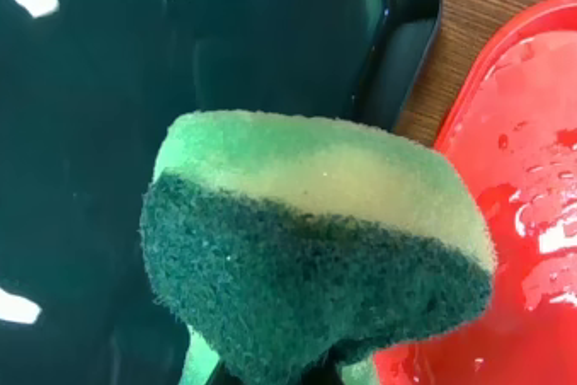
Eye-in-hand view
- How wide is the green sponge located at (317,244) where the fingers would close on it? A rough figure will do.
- 5 cm
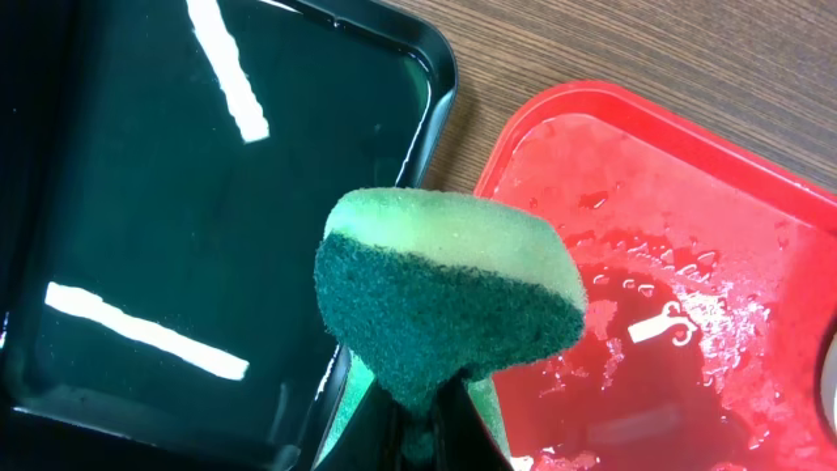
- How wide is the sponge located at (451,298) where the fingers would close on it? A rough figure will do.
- 5 cm
